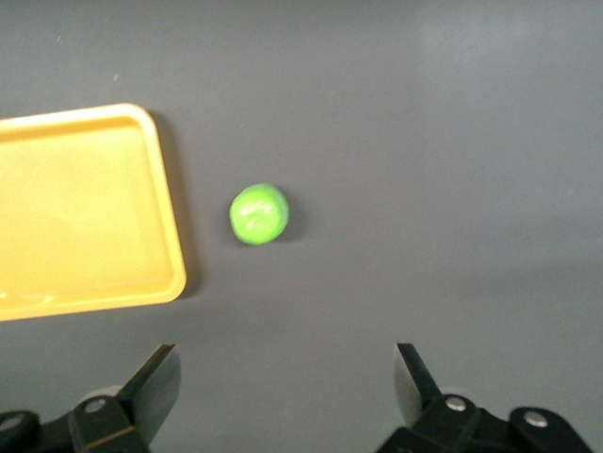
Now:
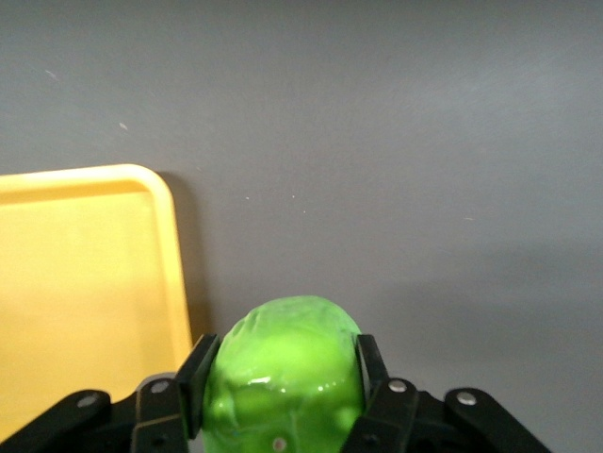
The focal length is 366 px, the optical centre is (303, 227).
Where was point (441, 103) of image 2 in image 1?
[339, 53]
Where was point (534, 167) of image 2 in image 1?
[407, 98]
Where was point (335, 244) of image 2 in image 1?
[271, 158]
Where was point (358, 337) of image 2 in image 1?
on the gripper
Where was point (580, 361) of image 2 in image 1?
[442, 235]
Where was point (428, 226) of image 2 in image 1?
[334, 143]
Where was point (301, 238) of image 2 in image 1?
[247, 154]
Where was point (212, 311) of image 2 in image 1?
[188, 209]
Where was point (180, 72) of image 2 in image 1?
[153, 36]
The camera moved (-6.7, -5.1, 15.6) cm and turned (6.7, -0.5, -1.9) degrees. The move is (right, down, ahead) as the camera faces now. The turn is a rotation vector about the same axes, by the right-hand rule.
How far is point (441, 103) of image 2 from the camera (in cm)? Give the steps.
Match in image 1: (339, 53)
Lens distortion: small
Without the rotation = (339, 53) rotated by (-6.7, 0.5, 1.9) degrees = (345, 104)
Shift in x = 345 - 441 = -96 px
Pixels from centre = 345 - 303 = 42 px
Depth = (focal length · move right - pixels from centre · move ahead) / shift = (366 · (-6.7) - 42 · 15.6) / (-96) = (-2452.2 - 655.2) / (-96) = -3107.4 / (-96) = 32.4 cm
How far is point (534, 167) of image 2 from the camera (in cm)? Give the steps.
Match in image 1: (407, 98)
Lens distortion: small
Without the rotation = (407, 98) rotated by (-6.7, 0.5, 1.9) degrees = (410, 148)
Shift in x = 410 - 534 = -124 px
Pixels from centre = 410 - 303 = 107 px
Depth = (focal length · move right - pixels from centre · move ahead) / shift = (366 · (-6.7) - 107 · 15.6) / (-124) = (-2452.2 - 1669.2) / (-124) = -4121.4 / (-124) = 33.2 cm
